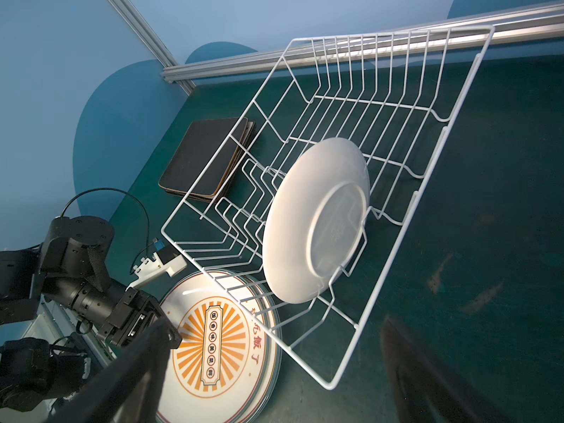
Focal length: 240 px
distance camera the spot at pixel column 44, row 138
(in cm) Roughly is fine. Looks like 57cm.
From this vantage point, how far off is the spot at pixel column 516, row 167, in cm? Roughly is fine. 34cm from the camera.
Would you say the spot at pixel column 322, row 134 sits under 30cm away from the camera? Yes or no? No
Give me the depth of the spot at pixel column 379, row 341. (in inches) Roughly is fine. I'd say 13in.
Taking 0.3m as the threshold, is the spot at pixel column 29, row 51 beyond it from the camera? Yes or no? Yes
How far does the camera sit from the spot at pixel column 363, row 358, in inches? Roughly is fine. 13in.
